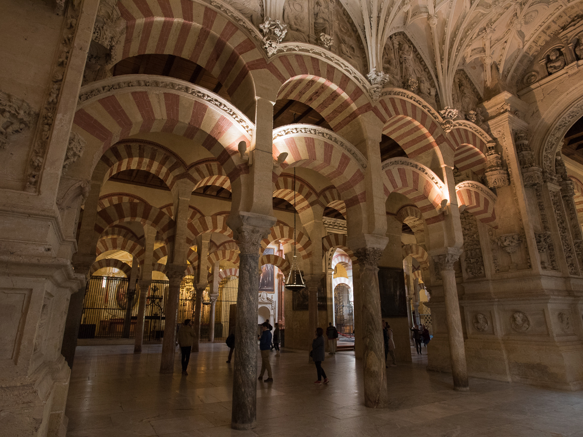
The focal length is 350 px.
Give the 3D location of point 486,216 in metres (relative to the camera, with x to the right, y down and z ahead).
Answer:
(4.00, -0.04, 7.19)

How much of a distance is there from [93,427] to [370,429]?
8.79 ft

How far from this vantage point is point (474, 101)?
26.4 feet

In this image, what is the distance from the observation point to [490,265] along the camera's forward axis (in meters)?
7.13

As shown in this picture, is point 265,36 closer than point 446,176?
Yes

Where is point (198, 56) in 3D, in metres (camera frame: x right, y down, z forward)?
(-1.21, -2.12, 4.57)

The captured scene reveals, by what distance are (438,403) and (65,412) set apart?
4.42 metres

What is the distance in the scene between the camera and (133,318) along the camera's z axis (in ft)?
53.5

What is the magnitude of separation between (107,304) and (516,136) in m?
17.4

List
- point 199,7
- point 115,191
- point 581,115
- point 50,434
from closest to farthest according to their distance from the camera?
1. point 50,434
2. point 199,7
3. point 581,115
4. point 115,191

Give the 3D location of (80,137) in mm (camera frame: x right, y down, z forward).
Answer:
(-1767, -674, 2917)

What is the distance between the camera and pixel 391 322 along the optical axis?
8885 millimetres

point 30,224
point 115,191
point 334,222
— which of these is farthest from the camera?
point 334,222

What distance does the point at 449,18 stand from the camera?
6687 millimetres

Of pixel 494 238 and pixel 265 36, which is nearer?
pixel 265 36

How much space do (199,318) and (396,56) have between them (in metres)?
8.87

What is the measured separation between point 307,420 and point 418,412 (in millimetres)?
1392

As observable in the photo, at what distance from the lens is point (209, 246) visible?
12.2 m

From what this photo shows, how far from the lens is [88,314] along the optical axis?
14.9 metres

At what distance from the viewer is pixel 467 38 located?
23.3 ft

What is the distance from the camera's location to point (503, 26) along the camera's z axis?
25.1 ft

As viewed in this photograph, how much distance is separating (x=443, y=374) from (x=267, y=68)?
642 centimetres
